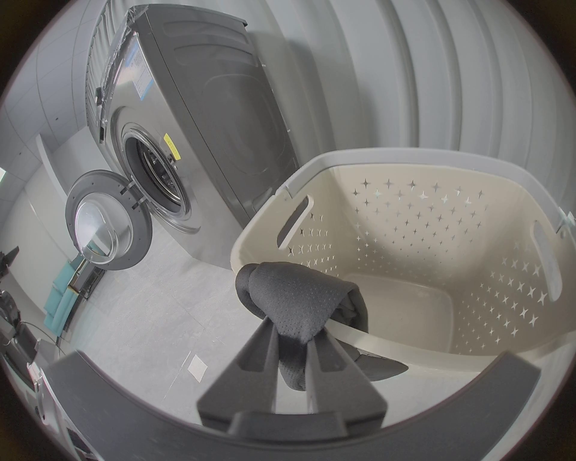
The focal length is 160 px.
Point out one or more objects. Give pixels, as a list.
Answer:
- garment (300, 300)

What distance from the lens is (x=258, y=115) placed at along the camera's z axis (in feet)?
1.219

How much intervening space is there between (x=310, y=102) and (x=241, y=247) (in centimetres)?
67.7

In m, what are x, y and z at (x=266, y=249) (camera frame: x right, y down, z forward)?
(-0.026, 0.023, 0.178)

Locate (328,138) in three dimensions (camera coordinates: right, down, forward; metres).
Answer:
(0.165, -0.384, 0.585)

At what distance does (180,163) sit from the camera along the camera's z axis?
26.4 cm

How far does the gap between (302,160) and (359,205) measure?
1.440 ft

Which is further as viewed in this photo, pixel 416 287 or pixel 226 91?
pixel 416 287

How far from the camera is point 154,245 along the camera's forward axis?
1222 mm

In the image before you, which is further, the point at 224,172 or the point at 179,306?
the point at 179,306

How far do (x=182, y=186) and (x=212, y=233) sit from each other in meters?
0.165

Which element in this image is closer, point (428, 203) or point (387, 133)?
point (428, 203)

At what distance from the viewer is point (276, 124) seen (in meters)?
0.451

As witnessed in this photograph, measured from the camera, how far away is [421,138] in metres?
0.418

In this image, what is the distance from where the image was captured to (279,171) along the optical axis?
47.7cm

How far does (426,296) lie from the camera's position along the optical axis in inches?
12.07

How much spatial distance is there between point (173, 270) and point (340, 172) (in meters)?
1.043

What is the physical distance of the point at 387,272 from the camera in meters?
0.375
